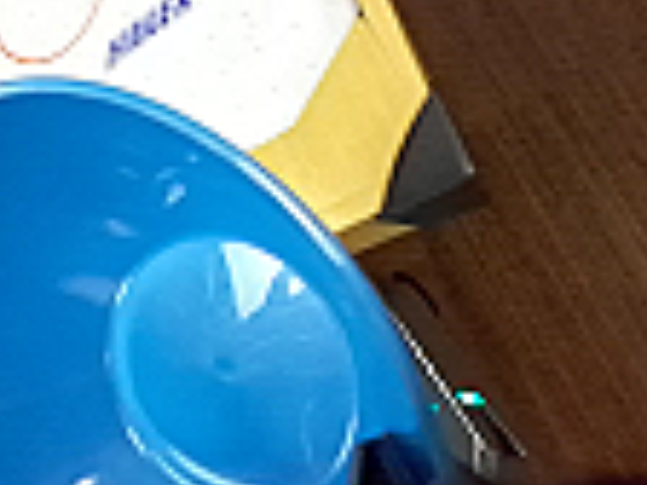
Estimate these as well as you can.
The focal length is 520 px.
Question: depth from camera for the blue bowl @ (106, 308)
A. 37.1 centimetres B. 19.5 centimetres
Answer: B

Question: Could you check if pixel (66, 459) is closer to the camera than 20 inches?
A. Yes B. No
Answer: A

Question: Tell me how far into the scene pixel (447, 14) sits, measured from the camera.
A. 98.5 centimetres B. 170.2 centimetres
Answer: A

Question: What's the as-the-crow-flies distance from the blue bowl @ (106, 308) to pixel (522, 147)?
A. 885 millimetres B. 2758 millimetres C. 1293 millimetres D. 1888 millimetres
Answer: A

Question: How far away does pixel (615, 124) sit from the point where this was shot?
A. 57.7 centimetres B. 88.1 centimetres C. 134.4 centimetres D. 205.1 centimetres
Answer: B

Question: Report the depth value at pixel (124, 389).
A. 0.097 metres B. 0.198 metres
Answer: B

